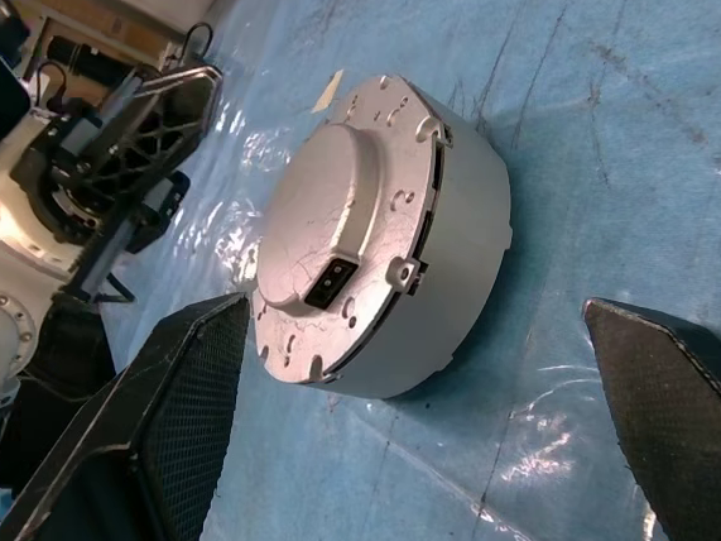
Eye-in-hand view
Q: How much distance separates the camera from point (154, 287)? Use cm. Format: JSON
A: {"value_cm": 45.6}
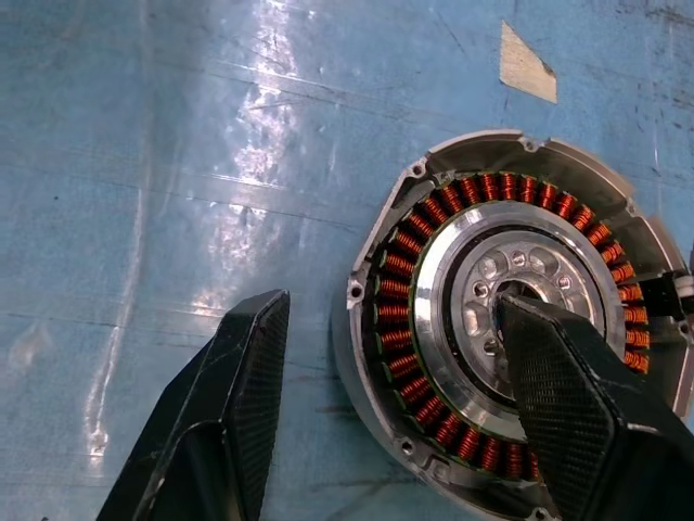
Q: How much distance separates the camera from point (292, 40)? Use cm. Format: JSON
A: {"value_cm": 14.6}
